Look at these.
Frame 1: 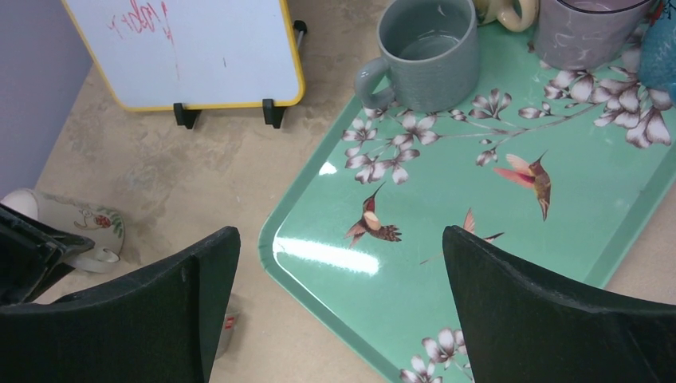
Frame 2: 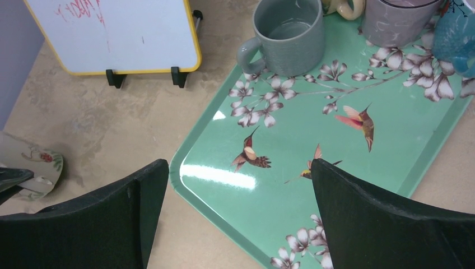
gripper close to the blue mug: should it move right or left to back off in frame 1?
Left

